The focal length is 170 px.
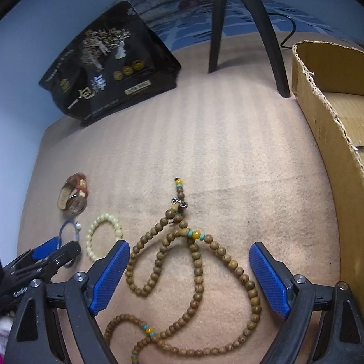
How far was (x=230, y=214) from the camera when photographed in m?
0.125

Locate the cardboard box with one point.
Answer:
(335,157)

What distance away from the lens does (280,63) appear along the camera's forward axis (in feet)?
0.435

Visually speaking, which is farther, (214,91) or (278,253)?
(214,91)

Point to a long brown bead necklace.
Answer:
(197, 269)

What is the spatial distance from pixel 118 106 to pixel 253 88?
0.721 feet

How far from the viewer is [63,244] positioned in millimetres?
203

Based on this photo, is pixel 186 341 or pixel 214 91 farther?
pixel 214 91

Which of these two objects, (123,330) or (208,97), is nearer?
(123,330)

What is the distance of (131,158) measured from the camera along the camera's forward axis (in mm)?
200

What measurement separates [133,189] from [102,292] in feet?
0.401

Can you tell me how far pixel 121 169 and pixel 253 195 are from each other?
0.496 ft

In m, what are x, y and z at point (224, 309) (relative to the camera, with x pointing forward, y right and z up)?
(0.096, 0.030, -0.091)

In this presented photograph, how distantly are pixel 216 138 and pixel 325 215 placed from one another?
0.118 m

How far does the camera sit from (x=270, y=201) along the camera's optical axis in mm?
116

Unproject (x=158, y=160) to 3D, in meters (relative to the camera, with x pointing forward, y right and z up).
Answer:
(0.179, -0.024, 0.022)

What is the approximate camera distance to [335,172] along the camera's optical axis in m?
0.079

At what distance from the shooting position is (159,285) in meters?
0.124

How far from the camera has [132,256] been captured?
0.139m
